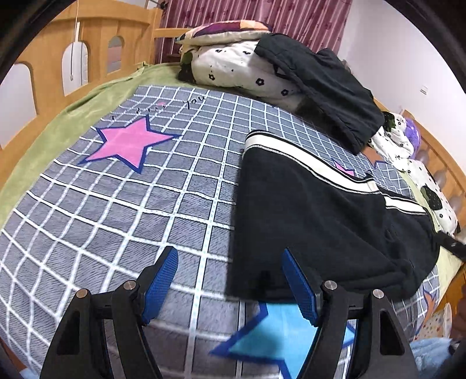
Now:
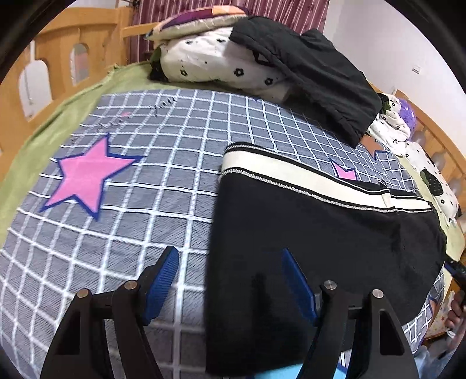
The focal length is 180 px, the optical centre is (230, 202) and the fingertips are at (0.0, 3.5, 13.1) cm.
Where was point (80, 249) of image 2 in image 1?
[121, 191]
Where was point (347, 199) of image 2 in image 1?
[337, 182]
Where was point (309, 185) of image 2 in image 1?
[311, 165]
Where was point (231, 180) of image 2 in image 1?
[252, 154]
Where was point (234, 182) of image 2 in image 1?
[256, 155]
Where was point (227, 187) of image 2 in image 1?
[249, 159]
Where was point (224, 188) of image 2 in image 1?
[247, 161]
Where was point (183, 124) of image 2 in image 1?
[212, 117]
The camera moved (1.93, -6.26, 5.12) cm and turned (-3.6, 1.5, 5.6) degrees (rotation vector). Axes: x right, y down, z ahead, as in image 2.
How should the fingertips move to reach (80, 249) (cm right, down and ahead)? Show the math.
Match in image 1: (121, 191)
Lens distortion: too large to triangulate
Depth by eye ≈ 13.9 cm
Right of the camera ≈ -16.2 cm
Down from the camera ≈ 5.0 cm
From the fingertips = (right, down, depth) - fingertips = (-16.2, 5.0, 13.9) - (0.0, 3.5, 13.1) = (-16.2, 1.5, 0.8) cm
Would closing now pinch that exact spot? no
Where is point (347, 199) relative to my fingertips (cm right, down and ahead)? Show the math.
Match in image 1: (337, 182)
Lens distortion: too large to triangulate
Depth by eye ≈ 21.1 cm
Right of the camera ≈ 16.2 cm
Down from the camera ≈ -0.5 cm
From the fingertips = (right, down, depth) - fingertips = (16.2, -0.5, 21.1) - (0.0, 3.5, 13.1) = (16.2, -4.0, 8.0) cm
Would closing now pinch that exact spot? no
